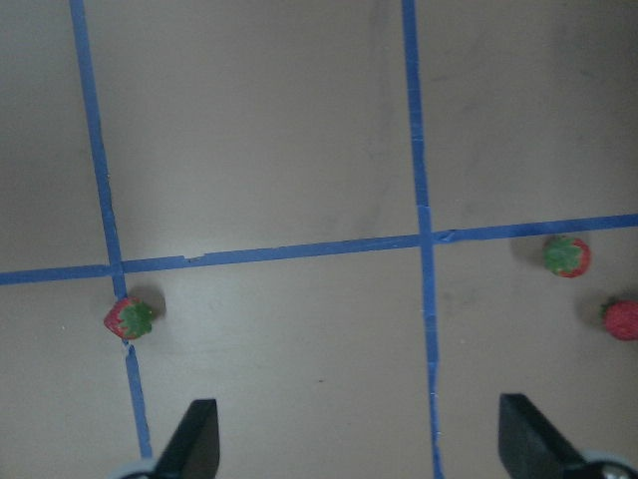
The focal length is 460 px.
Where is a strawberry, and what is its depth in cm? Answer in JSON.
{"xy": [130, 316], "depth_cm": 33.8}
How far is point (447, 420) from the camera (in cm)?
38.2
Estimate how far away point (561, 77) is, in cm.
34.0
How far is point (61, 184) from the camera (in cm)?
35.1
